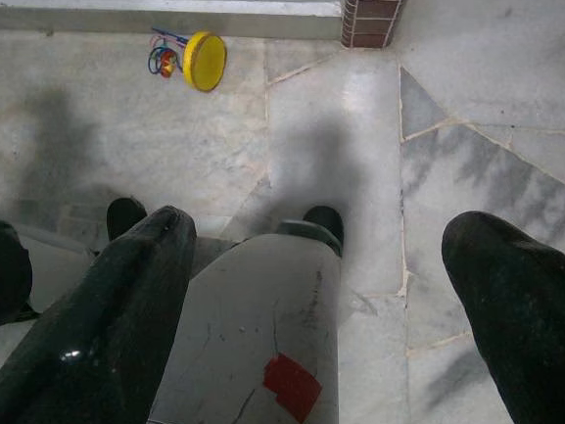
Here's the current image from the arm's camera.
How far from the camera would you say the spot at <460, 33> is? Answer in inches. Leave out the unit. 23.1
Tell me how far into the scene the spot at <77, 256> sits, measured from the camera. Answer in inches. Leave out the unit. 16.0
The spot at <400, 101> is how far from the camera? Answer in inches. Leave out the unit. 23.7
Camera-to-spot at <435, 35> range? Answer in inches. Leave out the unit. 23.3
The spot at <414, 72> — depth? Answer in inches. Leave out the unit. 23.5
